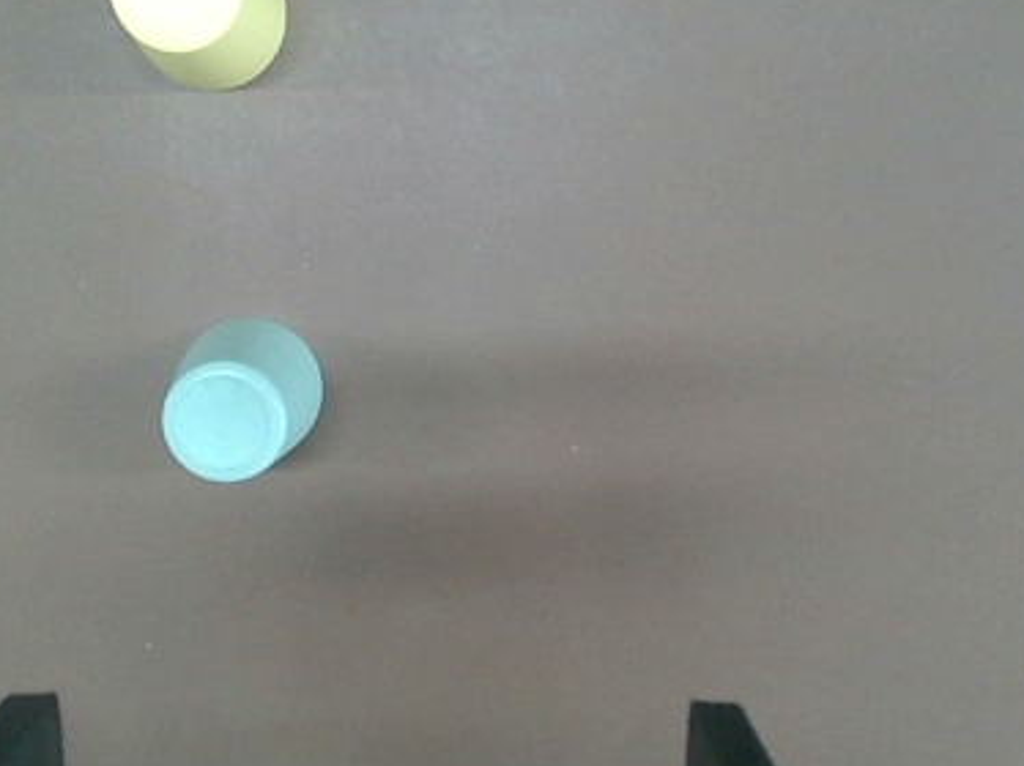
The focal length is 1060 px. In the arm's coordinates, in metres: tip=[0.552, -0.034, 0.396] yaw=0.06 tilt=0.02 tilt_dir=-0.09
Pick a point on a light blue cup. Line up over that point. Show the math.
Light blue cup: pixel (245, 392)
Going straight down, the gripper lands at: (414, 364)
Gap right in the image ≈ -0.075 m
Gap up in the image ≈ 0.002 m
Image right, in the arm's axes = (cos(yaw), sin(yaw)) = (cos(0.06), sin(0.06)) = (0.998, 0.060)
Image up, in the arm's axes = (-sin(yaw), cos(yaw)) = (-0.060, 0.998)
Move = gap right · image right + gap up · image up = -0.075 · (0.998, 0.060) + 0.002 · (-0.060, 0.998) = (-0.075, -0.003) m
New position = tip + move = (0.552, -0.034) + (-0.075, -0.003) = (0.477, -0.037) m
Length of the move = √((-0.075)² + (-0.003)²) = 0.075 m
Lined up already (within 0.02 m)? 0.075 ≥ 0.02, so no
